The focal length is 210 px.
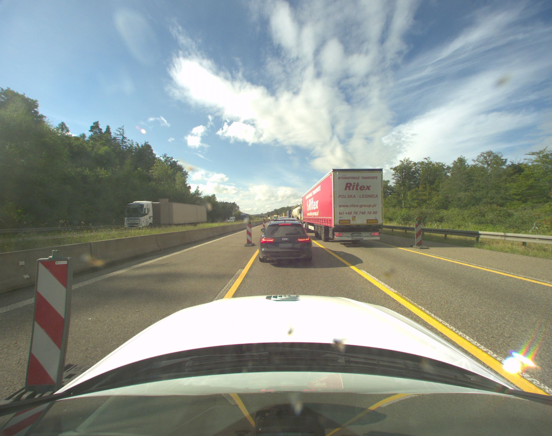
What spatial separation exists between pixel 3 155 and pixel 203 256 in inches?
1095

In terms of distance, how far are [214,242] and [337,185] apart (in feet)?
27.4

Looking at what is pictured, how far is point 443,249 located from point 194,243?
44.1 feet

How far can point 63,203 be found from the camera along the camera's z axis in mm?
26898

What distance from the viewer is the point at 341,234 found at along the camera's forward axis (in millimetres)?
10511

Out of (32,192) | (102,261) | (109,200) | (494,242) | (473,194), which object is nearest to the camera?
(102,261)

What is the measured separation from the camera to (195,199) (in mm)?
73127

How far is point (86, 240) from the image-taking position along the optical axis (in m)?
7.07

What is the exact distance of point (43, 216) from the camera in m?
25.0

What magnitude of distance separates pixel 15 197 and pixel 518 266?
41807 millimetres

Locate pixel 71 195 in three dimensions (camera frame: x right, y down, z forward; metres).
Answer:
(-28.77, -2.91, 28.53)

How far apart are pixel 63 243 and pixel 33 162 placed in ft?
83.4

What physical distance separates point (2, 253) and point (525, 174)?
50281 millimetres

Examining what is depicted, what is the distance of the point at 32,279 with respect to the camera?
4987 mm

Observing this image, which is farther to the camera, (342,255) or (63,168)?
(63,168)

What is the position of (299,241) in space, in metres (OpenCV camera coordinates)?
(0.63, 0.76, 6.53)

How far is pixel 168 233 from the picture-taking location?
37.3 ft

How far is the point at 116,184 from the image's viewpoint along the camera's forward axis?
36.6 meters

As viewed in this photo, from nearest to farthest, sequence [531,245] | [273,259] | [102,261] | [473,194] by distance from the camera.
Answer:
[273,259]
[102,261]
[531,245]
[473,194]

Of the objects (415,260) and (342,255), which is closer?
(415,260)

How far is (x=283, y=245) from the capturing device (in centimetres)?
665

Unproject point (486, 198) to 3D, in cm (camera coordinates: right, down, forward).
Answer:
(4818, -421, 4815)

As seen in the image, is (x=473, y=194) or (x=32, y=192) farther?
(x=473, y=194)
